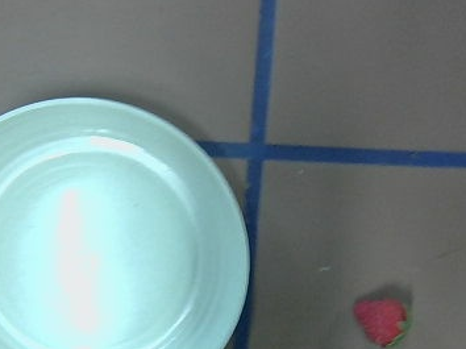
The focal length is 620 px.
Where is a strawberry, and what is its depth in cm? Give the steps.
Pixel: (383, 319)
Edges: (360, 323), (408, 323)
Span in pixels = 408 − 360 = 48 px
Physical span ≈ 3.1 cm
Distance = focal length × physical span / span in pixels = 620 × 3.1 / 48 = 40.0 cm
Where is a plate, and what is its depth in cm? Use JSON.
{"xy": [78, 256], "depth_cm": 38.4}
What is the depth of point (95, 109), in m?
0.349
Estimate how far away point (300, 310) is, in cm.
40.8
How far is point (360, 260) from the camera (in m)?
0.402
